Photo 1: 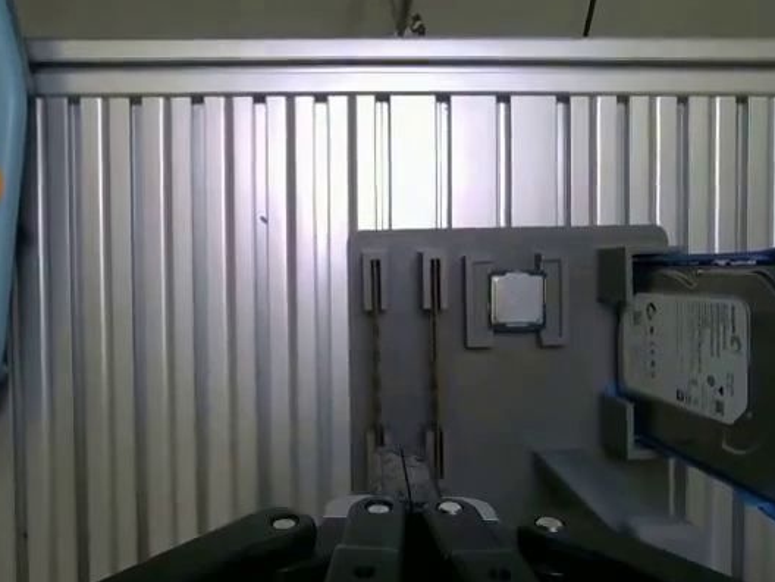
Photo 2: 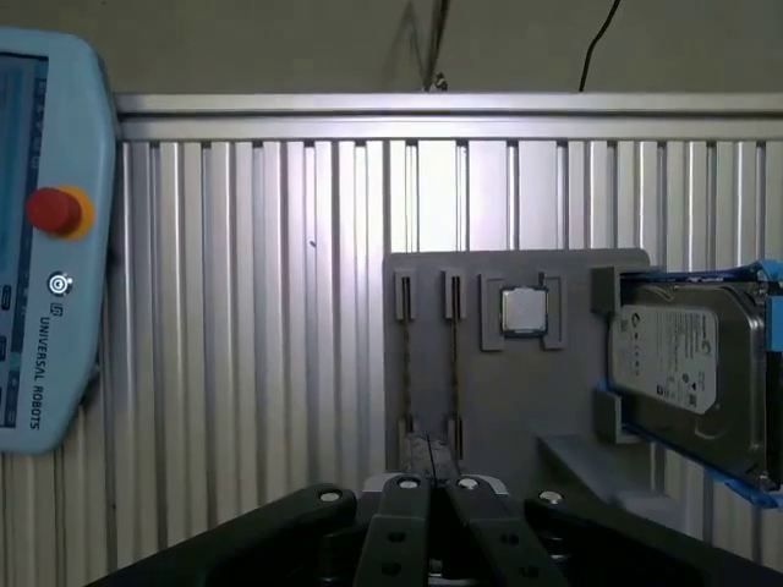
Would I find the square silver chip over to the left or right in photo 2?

right

